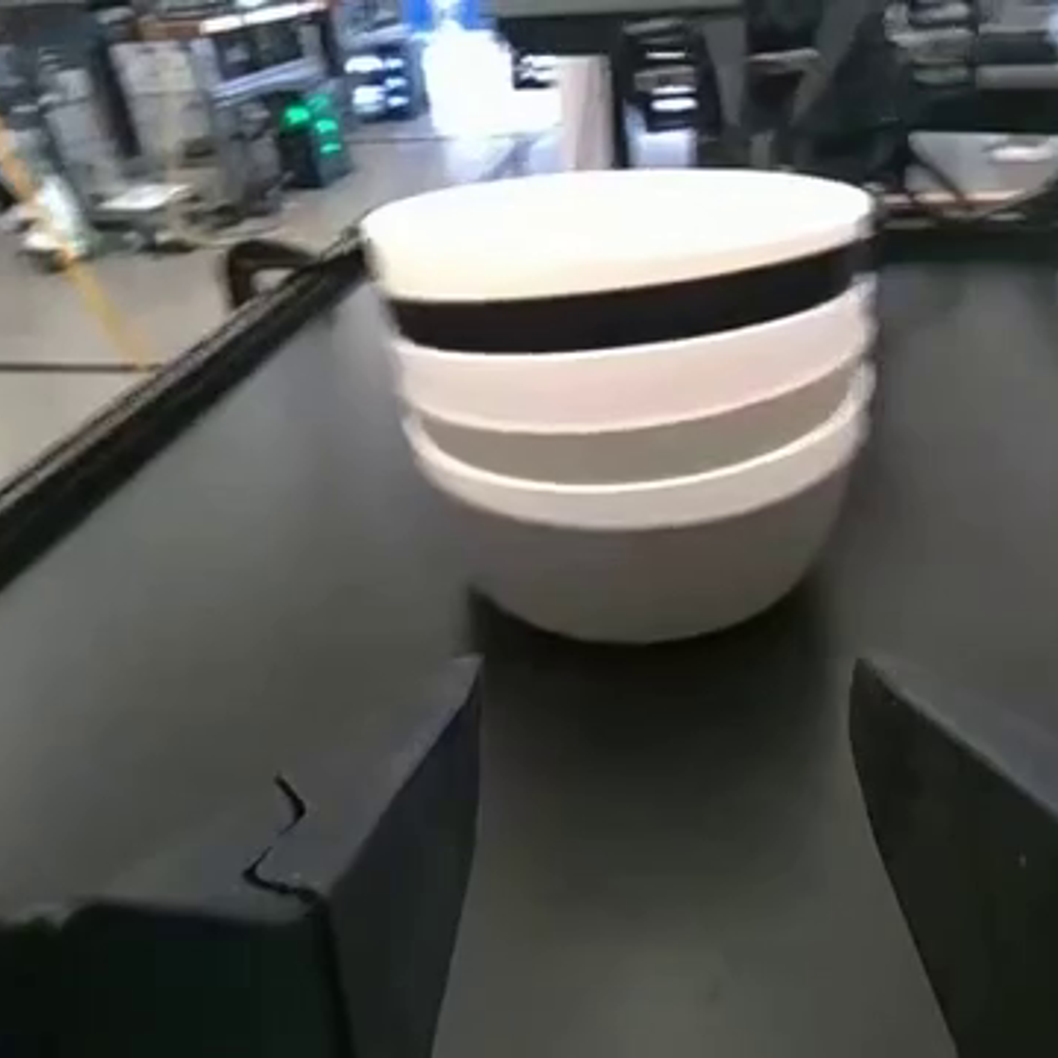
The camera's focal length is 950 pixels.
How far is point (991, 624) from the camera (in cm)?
32.4
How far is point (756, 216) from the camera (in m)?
0.311
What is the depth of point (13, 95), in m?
4.032
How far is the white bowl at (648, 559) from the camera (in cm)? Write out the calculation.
Real span ≈ 12.4 cm
Opposite edges: (466, 537), (843, 495)
Apparent span = sqrt((843 - 466)^2 + (537 - 495)^2) = 379 px
Distance = focal length * real span / apparent span = 950 * 12.4 / 379 = 31.1 cm
